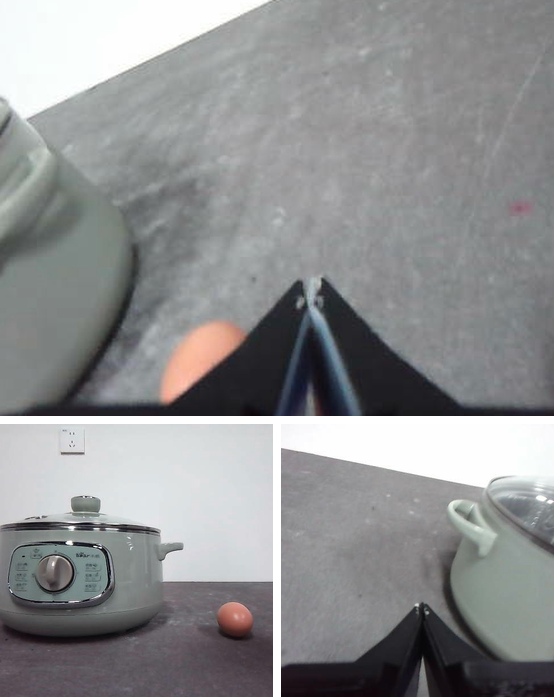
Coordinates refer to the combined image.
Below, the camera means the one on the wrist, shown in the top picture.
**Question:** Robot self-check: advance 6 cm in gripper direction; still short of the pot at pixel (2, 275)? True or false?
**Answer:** true

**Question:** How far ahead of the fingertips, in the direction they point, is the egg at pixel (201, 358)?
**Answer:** 5.3 cm

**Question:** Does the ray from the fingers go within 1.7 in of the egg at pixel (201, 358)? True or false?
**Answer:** false

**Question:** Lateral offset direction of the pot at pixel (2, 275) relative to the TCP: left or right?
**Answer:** left

